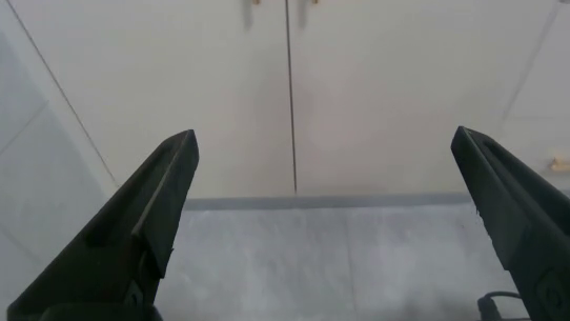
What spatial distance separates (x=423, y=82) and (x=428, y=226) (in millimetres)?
454

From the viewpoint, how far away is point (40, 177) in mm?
633

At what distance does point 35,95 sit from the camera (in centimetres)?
62.0

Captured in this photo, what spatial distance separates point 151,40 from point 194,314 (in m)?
0.590

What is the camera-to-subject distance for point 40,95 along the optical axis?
63.0cm

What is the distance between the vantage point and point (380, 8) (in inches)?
20.21

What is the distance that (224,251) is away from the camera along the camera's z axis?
2.955ft

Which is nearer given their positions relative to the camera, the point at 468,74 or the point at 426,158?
the point at 468,74

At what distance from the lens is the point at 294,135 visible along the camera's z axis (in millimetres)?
707

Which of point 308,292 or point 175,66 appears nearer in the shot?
point 175,66

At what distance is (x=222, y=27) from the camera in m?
0.542

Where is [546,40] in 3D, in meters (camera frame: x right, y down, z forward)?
(0.442, -0.203, 0.547)

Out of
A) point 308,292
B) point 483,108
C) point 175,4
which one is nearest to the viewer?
point 175,4

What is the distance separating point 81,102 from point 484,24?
71.5cm

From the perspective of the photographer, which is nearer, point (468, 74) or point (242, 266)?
point (468, 74)

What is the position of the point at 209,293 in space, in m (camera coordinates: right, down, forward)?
(-0.176, 0.313, 0.824)

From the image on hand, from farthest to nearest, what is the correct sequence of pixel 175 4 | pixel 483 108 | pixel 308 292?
pixel 308 292, pixel 483 108, pixel 175 4

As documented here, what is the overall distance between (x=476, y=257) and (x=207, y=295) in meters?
0.666

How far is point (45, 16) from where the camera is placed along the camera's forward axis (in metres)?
0.532

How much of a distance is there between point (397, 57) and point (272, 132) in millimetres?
276

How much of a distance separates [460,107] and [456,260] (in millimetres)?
403

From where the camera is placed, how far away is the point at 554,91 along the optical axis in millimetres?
621

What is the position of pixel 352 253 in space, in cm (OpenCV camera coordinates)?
(17.4, 23.5, 86.9)
